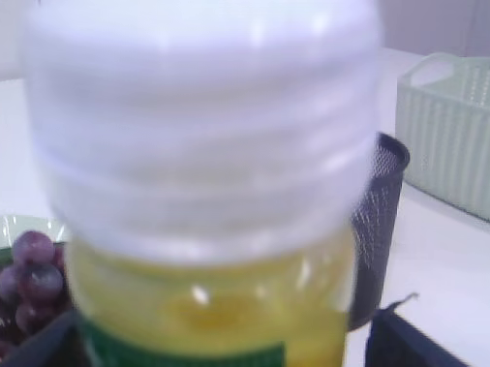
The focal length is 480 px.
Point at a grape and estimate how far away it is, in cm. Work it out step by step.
Pixel: (32, 247)
Opposite edges: (32, 230), (33, 262)
Size in pixels = sqrt((33 - 32)^2 + (262 - 230)^2) = 32 px
Physical size ≈ 1.5 cm
Depth = focal length * physical size / size in pixels = 480 * 1.5 / 32 = 22.5 cm
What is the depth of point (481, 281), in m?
0.33
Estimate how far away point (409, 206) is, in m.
0.42
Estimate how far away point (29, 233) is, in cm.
22.4
